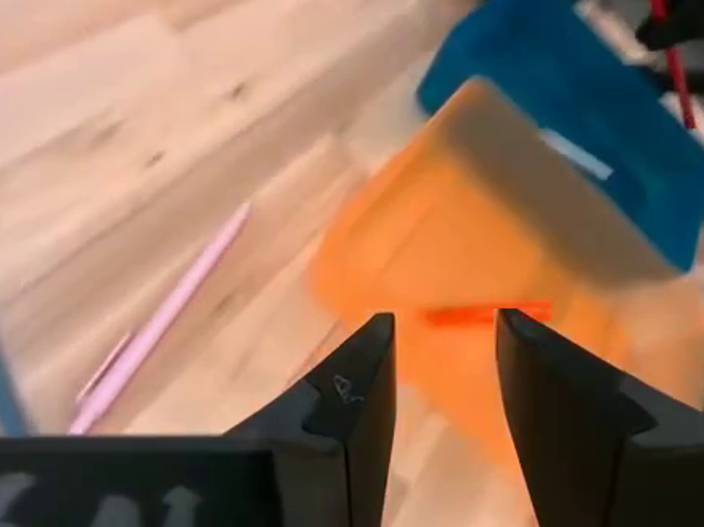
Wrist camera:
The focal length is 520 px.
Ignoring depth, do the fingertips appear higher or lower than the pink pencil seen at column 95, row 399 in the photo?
higher
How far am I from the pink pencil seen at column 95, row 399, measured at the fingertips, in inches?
approx. 7.5 inches
